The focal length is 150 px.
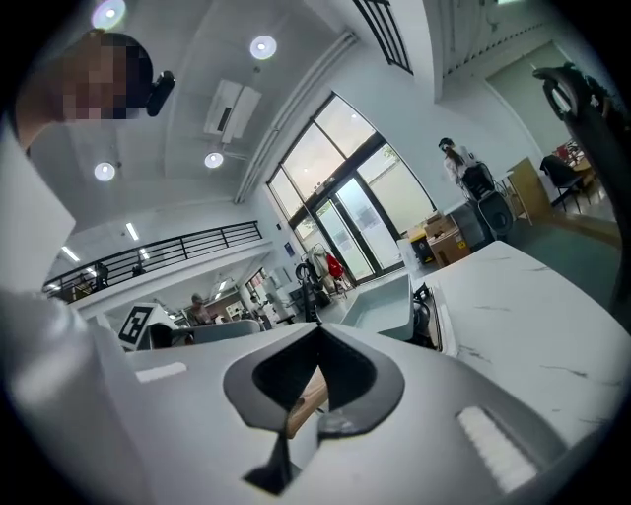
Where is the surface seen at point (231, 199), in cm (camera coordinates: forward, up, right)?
(463.9, 176.4, -300.8)

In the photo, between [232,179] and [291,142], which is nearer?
[291,142]

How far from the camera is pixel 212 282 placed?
13.512 ft

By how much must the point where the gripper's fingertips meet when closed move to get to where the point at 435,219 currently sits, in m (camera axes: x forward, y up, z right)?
(1.760, 0.513, 1.776)

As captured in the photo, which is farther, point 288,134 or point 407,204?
point 288,134

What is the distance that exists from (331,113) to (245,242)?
4.32 metres

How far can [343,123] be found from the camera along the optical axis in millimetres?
2698

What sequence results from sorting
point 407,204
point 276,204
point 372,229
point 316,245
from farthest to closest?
point 276,204 > point 316,245 > point 372,229 > point 407,204

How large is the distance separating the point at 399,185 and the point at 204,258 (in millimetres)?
4774

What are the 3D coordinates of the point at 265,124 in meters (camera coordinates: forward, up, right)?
(3.192, 3.382, -1.389)

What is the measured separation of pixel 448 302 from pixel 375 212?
3.02m

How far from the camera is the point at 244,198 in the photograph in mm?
4875

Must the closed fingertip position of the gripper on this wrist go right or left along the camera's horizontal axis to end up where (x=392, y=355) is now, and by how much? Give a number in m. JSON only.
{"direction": "right", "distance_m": 0.042}

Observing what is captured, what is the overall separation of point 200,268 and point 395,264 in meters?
4.69

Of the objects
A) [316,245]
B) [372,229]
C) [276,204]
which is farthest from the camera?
[276,204]

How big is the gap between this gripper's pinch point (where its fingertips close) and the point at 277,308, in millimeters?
4559

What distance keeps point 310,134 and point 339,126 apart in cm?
90.1

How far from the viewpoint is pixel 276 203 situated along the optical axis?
4.49 metres

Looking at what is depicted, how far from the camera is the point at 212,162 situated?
3104mm

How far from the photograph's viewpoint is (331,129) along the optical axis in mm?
2894

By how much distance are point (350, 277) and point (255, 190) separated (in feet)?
13.51

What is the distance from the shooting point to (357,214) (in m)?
3.23

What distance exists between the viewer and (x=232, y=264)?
13.060 ft

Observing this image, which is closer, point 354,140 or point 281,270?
point 354,140

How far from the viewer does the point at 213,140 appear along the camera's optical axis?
294.8 centimetres

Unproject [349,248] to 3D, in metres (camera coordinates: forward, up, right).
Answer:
(3.573, 0.050, 0.787)

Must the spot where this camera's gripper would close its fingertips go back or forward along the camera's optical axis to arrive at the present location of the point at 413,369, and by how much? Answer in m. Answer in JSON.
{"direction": "back", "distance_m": 0.062}
